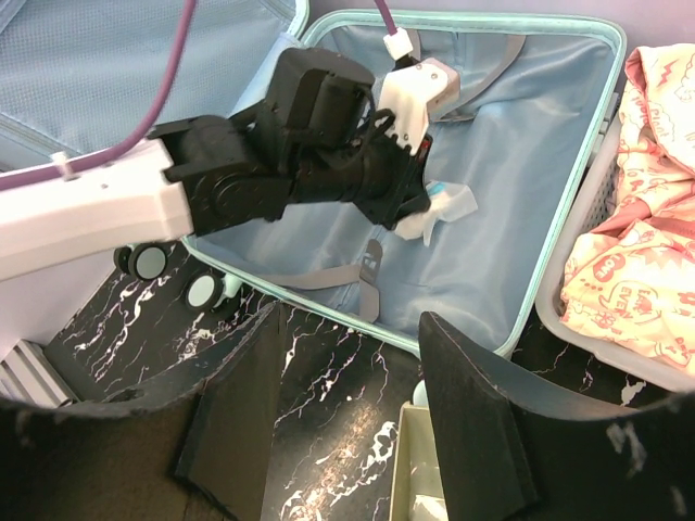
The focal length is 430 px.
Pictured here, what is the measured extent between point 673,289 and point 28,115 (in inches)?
25.16

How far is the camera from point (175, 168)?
268 millimetres

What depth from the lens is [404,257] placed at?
20.88 inches

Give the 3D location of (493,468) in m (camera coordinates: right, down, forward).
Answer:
(0.024, 0.035, 0.072)

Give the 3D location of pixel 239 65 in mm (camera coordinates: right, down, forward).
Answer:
(-154, -273, 579)

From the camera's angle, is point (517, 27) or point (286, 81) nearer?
point (286, 81)

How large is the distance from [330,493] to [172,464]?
0.449 metres

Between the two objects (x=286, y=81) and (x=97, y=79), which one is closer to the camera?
(x=286, y=81)

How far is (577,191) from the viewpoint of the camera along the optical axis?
0.398 m

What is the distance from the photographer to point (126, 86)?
0.502 meters

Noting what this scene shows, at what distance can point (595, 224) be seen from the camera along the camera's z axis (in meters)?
0.422

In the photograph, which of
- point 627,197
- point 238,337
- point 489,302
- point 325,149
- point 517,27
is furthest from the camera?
point 517,27

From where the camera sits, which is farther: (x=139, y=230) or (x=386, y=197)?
(x=386, y=197)

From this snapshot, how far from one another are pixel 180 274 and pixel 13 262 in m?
0.437

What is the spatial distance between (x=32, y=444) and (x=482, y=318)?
45.9 cm

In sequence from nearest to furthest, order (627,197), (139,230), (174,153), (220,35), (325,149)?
1. (139,230)
2. (174,153)
3. (325,149)
4. (627,197)
5. (220,35)

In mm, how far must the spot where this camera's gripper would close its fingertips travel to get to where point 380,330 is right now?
246

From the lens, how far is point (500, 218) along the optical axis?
0.510 metres

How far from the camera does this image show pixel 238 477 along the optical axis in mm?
98

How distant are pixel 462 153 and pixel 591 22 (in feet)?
0.652

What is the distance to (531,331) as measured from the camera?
46.4cm

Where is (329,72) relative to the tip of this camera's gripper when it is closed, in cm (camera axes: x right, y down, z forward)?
(-1.4, -15.2, 14.2)

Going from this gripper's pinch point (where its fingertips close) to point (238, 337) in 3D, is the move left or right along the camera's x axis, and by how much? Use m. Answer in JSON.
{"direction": "left", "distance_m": 0.029}

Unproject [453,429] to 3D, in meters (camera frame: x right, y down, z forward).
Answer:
(0.024, 0.039, 0.100)

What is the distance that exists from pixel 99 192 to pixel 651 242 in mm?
395

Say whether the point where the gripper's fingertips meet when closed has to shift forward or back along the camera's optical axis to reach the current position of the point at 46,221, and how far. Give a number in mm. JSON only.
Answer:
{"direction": "forward", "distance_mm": 80}

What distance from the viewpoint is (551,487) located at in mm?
57
